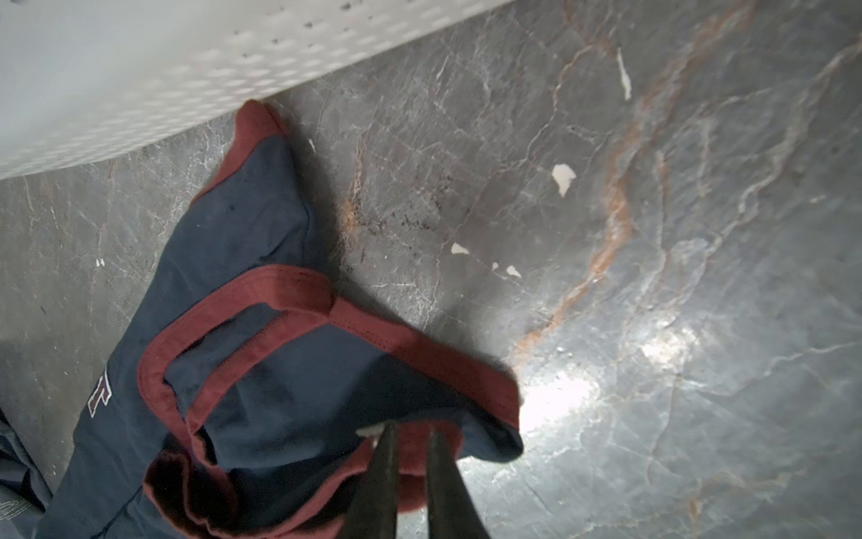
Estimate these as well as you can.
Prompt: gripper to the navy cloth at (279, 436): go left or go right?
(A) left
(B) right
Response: A

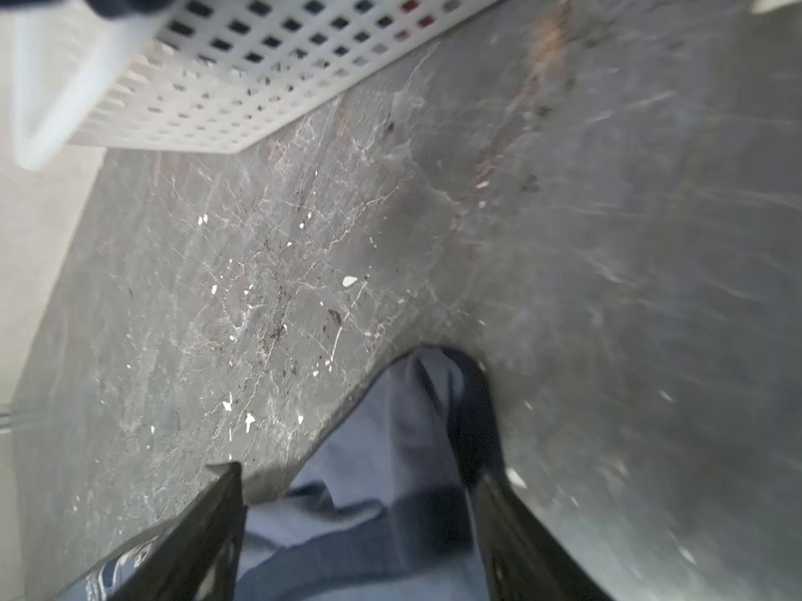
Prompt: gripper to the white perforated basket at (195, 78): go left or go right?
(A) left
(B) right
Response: A

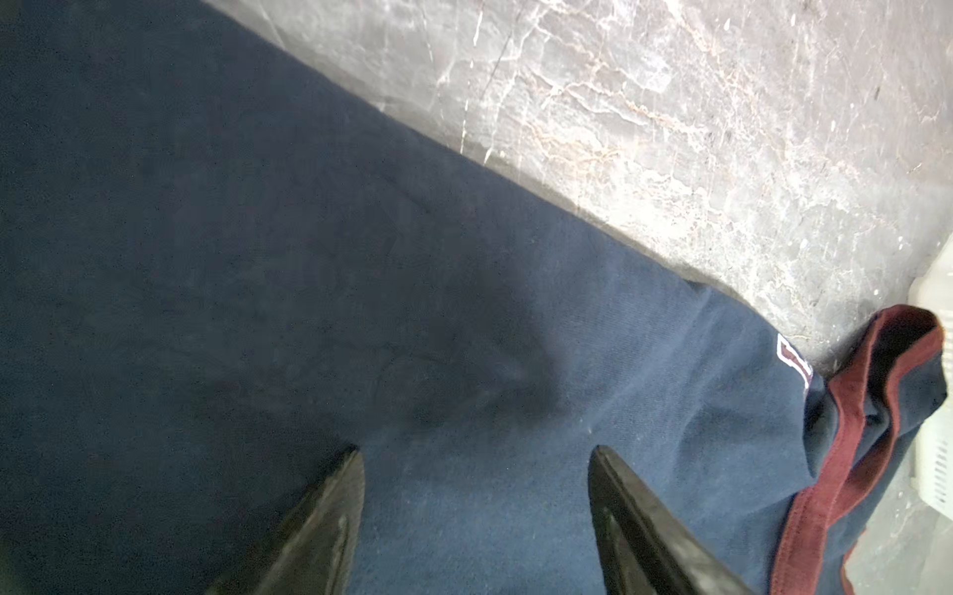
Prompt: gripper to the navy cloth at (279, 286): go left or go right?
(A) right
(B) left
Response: B

